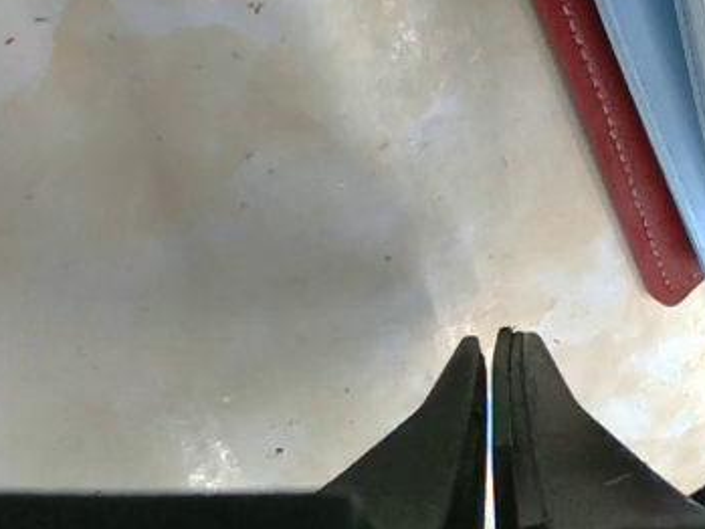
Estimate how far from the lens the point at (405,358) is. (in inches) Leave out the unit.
6.5
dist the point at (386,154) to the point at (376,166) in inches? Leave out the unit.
0.1
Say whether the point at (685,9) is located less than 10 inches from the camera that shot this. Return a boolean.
True
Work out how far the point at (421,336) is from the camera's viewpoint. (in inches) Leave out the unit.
6.4
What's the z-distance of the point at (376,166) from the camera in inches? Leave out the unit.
5.7
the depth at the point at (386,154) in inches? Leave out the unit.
5.7
